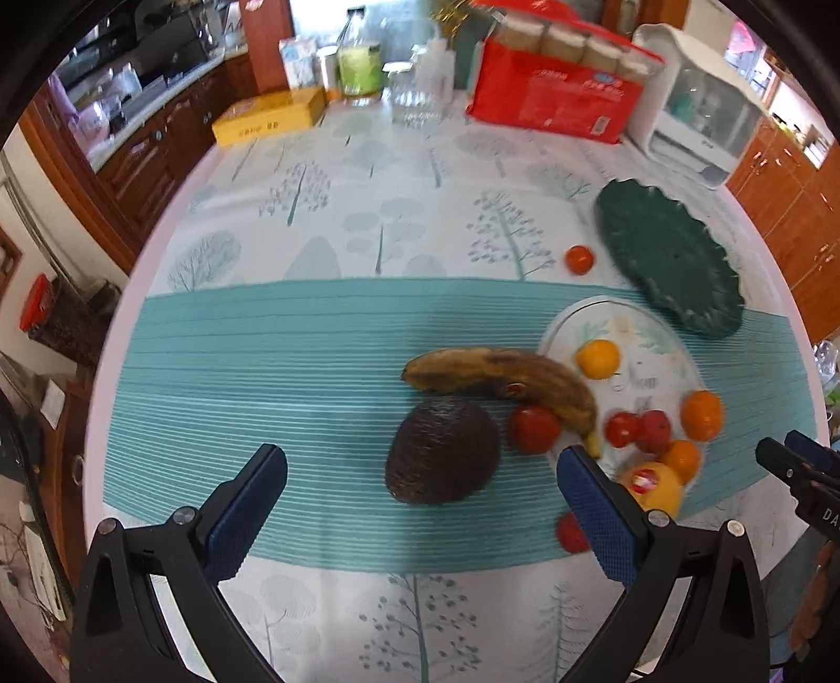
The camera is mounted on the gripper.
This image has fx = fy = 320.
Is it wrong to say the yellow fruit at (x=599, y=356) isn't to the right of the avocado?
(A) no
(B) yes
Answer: B
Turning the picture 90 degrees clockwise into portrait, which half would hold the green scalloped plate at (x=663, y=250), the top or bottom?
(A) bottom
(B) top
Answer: A
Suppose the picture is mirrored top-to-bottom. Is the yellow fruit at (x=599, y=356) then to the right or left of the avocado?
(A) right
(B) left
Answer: A
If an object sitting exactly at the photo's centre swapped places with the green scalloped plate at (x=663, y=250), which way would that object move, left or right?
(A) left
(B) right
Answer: B
